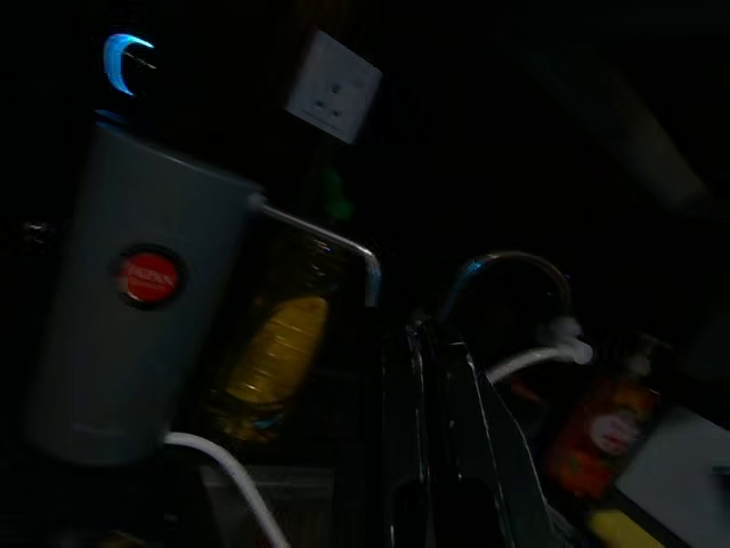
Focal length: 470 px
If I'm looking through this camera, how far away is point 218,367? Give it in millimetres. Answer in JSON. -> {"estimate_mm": 459}
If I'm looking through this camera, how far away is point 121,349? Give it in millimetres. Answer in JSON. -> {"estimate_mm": 320}
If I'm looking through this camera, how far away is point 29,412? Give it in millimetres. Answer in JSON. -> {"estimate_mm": 320}
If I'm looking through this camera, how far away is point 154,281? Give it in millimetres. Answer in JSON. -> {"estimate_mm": 313}
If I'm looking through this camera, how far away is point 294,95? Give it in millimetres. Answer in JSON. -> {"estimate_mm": 442}
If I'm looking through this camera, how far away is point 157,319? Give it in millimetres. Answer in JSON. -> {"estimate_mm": 326}
